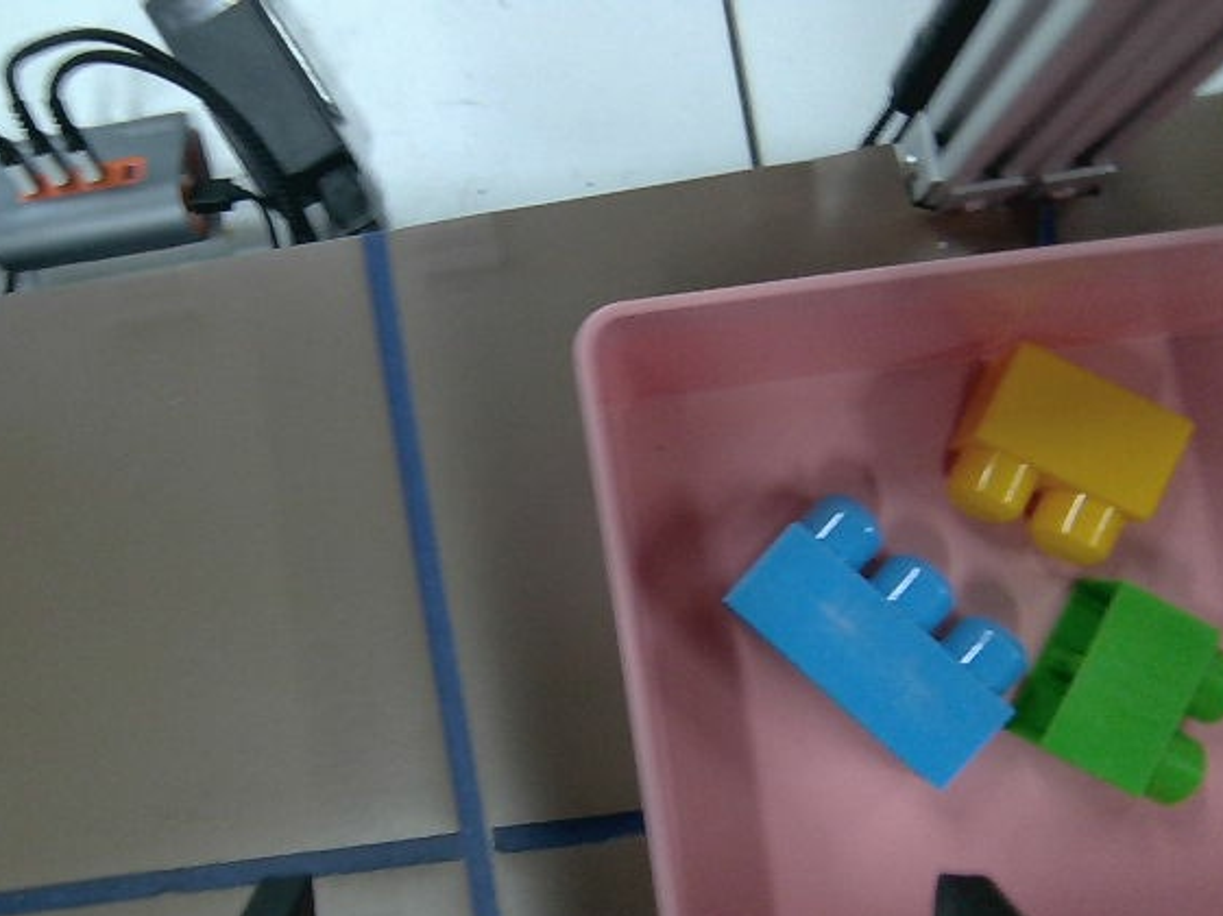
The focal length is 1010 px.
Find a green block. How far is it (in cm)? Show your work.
Location: (1130, 666)
Endpoints: (1092, 774), (1174, 610)
Size in the image = √((1174 − 1092)² + (774 − 610)²) = 183 px
Real size ≈ 6.2 cm
Depth = focal length × real size / size in the image = 1010 × 6.2 / 183 = 34.2 cm
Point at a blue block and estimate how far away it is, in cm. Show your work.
Location: (855, 631)
Endpoints: (779, 539), (996, 732)
Size in the image = √((996 − 779)² + (732 − 539)²) = 290 px
Real size ≈ 9.6 cm
Depth = focal length × real size / size in the image = 1010 × 9.6 / 290 = 33.4 cm
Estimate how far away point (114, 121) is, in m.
0.457
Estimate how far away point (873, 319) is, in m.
0.317
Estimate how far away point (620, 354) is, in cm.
31.5
